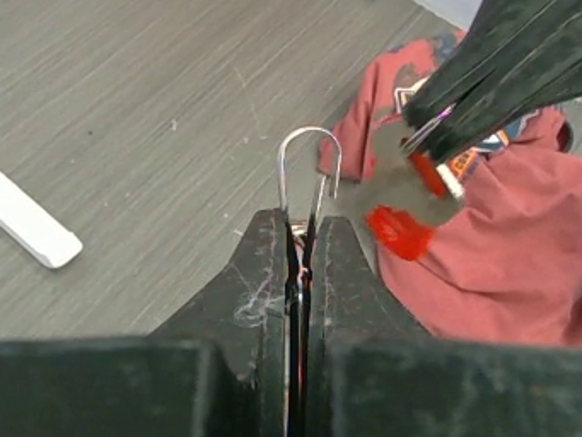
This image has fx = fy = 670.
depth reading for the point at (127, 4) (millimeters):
728
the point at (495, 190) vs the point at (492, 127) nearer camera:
point at (492, 127)
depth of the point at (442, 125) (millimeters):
122
